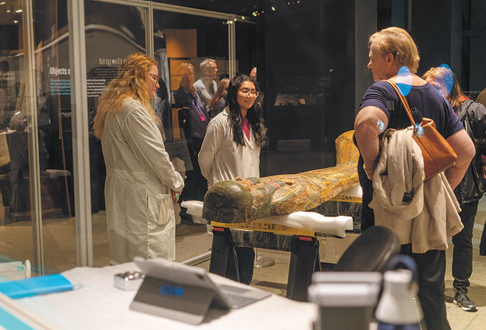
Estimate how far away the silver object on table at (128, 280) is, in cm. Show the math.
Edges: (113, 278), (143, 278)
True span: about 10.9 cm
Apparent span = 143 - 113 = 30 px
Focal length: about 540 px
Depth = focal length * true span / apparent span = 540 * 10.9 / 30 = 196.2 cm
